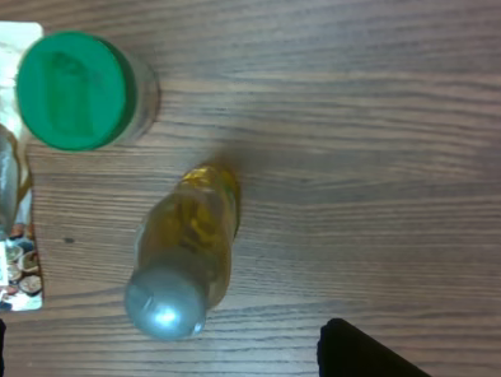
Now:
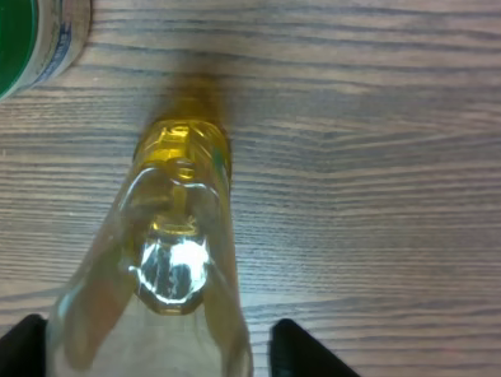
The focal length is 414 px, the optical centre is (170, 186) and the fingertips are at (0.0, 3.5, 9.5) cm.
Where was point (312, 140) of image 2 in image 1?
[293, 183]
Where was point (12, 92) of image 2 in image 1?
[116, 140]
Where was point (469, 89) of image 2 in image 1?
[390, 152]
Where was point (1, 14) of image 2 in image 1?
[125, 99]
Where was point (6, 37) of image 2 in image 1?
[126, 109]
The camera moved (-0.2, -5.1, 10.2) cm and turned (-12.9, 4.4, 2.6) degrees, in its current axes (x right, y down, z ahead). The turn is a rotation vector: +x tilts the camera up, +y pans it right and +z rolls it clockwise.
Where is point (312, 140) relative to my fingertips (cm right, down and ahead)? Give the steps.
In image 1: (293, 183)
Lens distortion: small
With the camera's turn undone = (293, 183) rotated by (12.9, -4.4, -2.6) degrees = (260, 84)
Parallax in y = 84 - 140 = -56 px
Pixels from centre = 84 - 186 = -102 px
Depth = (focal length * move down - pixels from centre * move ahead) / parallax = (414 * (-5.1) - (-102) * 10.2) / (-56) = (-2111.4 - (-1040.4)) / (-56) = -1071 / (-56) = 19.1 cm
Right of the camera = (x - centre x) * depth / focal length = (312 - 170) * 19.1 / 414 = 6.6 cm
Down from the camera = (y - centre y) * depth / focal length = (140 - 186) * 19.1 / 414 = -2.1 cm
Offset = (right, down, depth) - fingertips = (6.6, -2.1, 19.1) - (0.0, 3.5, 9.5) = (6.6, -5.6, 9.6) cm
Between the fingers? no
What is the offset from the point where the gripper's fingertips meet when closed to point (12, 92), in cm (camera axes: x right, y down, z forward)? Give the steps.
In image 1: (116, 140)
Lens distortion: small
With the camera's turn undone = (116, 140) rotated by (12.9, -4.4, -2.6) degrees = (75, 44)
Parallax in x = 75 - 12 = 63 px
Pixels from centre = 75 - 170 = -95 px
Depth = (focal length * move right - pixels from centre * move ahead) / parallax = (414 * (-0.2) - (-95) * 10.2) / 63 = (-82.8 - (-969)) / 63 = 886.2 / 63 = 14.1 cm
Right of the camera = (x - centre x) * depth / focal length = (12 - 170) * 14.1 / 414 = -5.4 cm
Down from the camera = (y - centre y) * depth / focal length = (92 - 186) * 14.1 / 414 = -3.2 cm
Offset = (right, down, depth) - fingertips = (-5.4, -3.2, 14.1) - (0.0, 3.5, 9.5) = (-5.4, -6.7, 4.6) cm
Between the fingers? no
